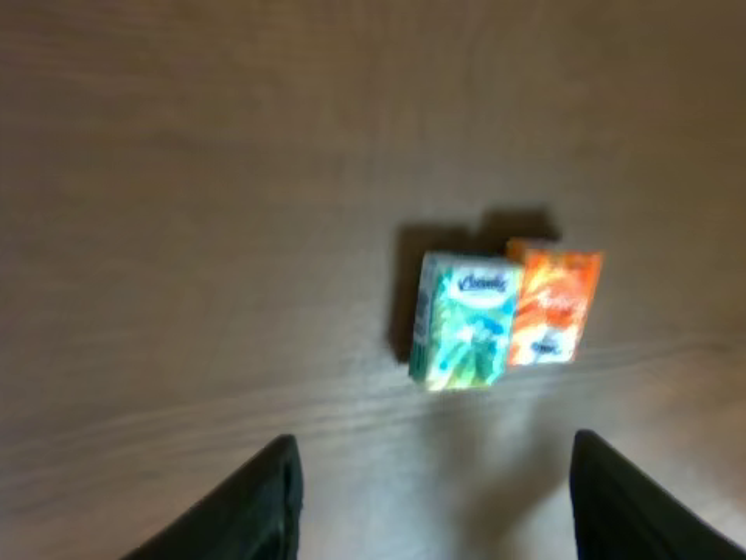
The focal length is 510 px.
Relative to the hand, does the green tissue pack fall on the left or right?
I'd say right.
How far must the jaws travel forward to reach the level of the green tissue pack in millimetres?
163 millimetres more.
